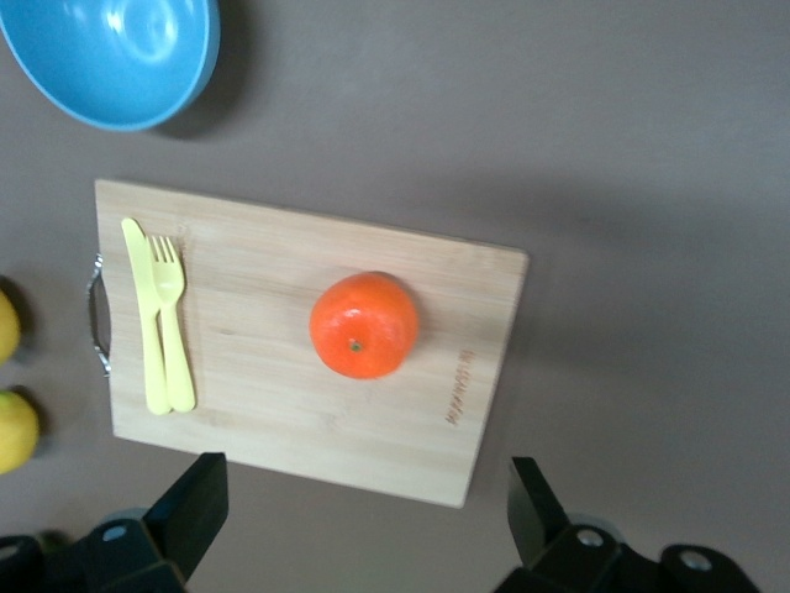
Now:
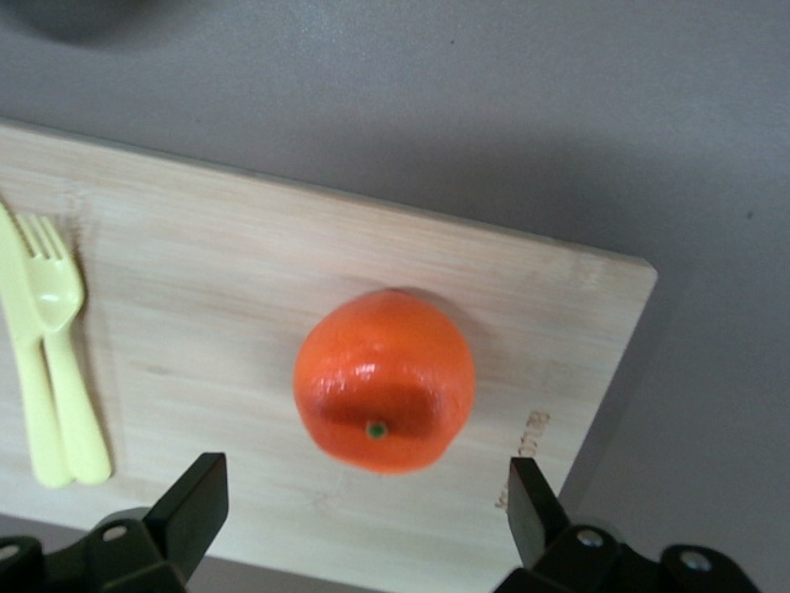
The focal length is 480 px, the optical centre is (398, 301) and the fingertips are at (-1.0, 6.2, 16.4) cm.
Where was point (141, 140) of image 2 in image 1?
[219, 190]
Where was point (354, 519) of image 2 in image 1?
[354, 434]
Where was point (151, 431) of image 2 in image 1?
[221, 374]
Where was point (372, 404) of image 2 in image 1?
[353, 332]
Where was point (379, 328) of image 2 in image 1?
[356, 289]
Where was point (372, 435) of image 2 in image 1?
[353, 350]
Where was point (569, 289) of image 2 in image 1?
[474, 269]
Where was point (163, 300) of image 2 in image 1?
[231, 286]
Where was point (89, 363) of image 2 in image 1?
[185, 328]
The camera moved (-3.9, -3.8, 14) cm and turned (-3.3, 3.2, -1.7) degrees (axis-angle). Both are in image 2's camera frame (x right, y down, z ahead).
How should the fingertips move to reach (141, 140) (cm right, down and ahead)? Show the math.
In image 1: (219, 190)
Lens distortion: small
Without the rotation = (219, 190) rotated by (3.3, -3.2, 1.7) degrees = (189, 152)
Disparity in x = 189 - 141 = 48 px
Pixels from centre = 189 - 398 = -209 px
Depth = (focal length * move right - pixels from centre * move ahead) / disparity = (480 * (-3.9) - (-209) * 14) / 48 = (-1872 - (-2926)) / 48 = 1054 / 48 = 22.0 cm
Right of the camera ~ -11.9 cm
Down from the camera ~ -7.5 cm
Offset = (right, down, depth) - fingertips = (-11.9, -7.5, 22.0) - (-1.0, 6.2, 16.4) = (-10.9, -13.7, 5.6) cm
Would closing now pinch that exact spot? no
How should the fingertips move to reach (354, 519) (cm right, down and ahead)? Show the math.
In image 1: (354, 434)
Lens distortion: small
Without the rotation = (354, 434) rotated by (3.3, -3.2, 1.7) degrees = (324, 404)
Disparity in y = 404 - 519 = -115 px
Pixels from centre = 404 - 301 = 103 px
Depth = (focal length * move down - pixels from centre * move ahead) / disparity = (480 * (-3.8) - 103 * 14) / (-115) = (-1824 - 1442) / (-115) = -3266 / (-115) = 28.4 cm
Right of the camera = (x - centre x) * depth / focal length = (354 - 398) * 28.4 / 480 = -2.6 cm
Down from the camera = (y - centre y) * depth / focal length = (519 - 301) * 28.4 / 480 = 12.9 cm
Offset = (right, down, depth) - fingertips = (-2.6, 12.9, 28.4) - (-1.0, 6.2, 16.4) = (-1.6, 6.7, 12.0) cm
Would closing now pinch that exact spot? no
